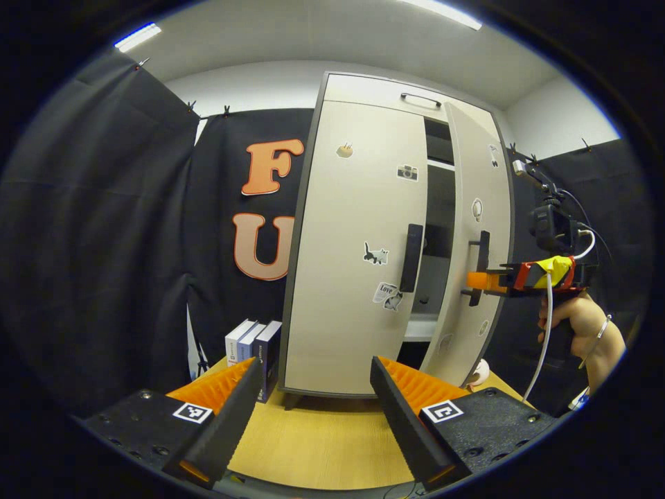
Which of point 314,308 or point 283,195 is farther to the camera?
point 283,195

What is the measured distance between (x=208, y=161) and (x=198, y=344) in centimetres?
114.6

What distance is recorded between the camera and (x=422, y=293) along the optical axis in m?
0.773

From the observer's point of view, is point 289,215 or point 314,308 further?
point 289,215

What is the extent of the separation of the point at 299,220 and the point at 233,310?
812 mm

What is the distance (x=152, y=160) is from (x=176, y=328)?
3.121 ft

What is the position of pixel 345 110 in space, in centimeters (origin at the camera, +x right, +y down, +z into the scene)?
(3.7, -38.1, 43.8)

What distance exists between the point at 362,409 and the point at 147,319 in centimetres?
99.0

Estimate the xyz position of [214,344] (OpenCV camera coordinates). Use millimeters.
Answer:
(-650, 600, 1002)

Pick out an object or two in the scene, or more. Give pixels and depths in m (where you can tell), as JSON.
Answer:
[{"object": "shoe cabinet", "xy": [361, 229], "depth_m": 0.447}, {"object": "wooden table", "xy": [319, 436]}]

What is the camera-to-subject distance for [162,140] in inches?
26.59

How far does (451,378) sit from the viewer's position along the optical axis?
0.394 metres

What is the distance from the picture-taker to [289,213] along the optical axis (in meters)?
0.948

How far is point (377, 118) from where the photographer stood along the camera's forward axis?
440 mm

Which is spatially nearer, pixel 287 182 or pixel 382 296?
pixel 382 296

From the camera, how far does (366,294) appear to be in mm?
451

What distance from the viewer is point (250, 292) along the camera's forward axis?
97.6cm

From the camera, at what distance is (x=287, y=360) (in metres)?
0.454
